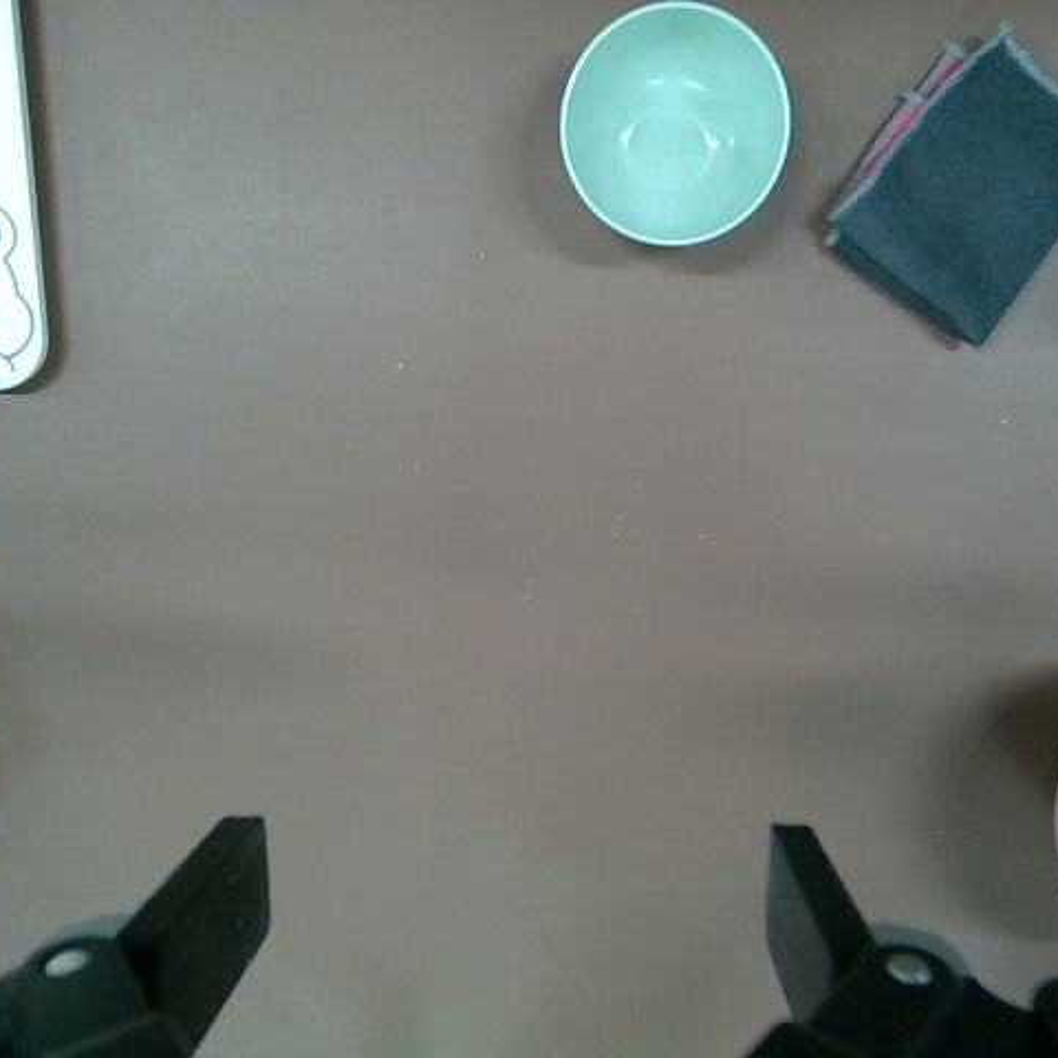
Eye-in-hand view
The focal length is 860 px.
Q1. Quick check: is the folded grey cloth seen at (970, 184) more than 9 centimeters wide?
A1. Yes

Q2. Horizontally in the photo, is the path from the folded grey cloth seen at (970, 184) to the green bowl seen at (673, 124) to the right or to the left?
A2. Left

